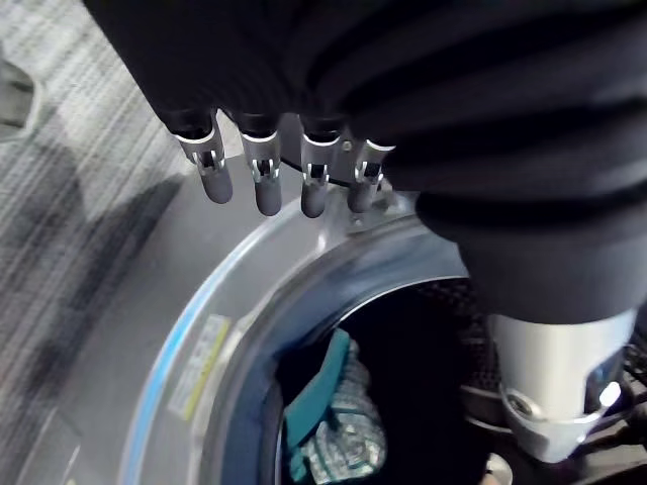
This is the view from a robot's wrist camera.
distance from camera to the spot at (514, 458)?
1. 111 mm
2. 66 mm
3. 188 mm
Answer: 3. 188 mm
distance from camera to the spot at (96, 315)?
1. 383 mm
2. 203 mm
3. 57 mm
4. 108 mm
Answer: 1. 383 mm
distance from camera to the spot at (608, 382)?
1. 111 mm
2. 209 mm
3. 393 mm
4. 59 mm
Answer: 1. 111 mm
distance from camera to the spot at (613, 205)?
1. 62 mm
2. 93 mm
Answer: 1. 62 mm
distance from camera to the spot at (17, 236)?
1. 326 mm
2. 69 mm
3. 149 mm
4. 709 mm
Answer: 1. 326 mm
distance from camera to the spot at (157, 275)?
1. 364 mm
2. 769 mm
Answer: 1. 364 mm
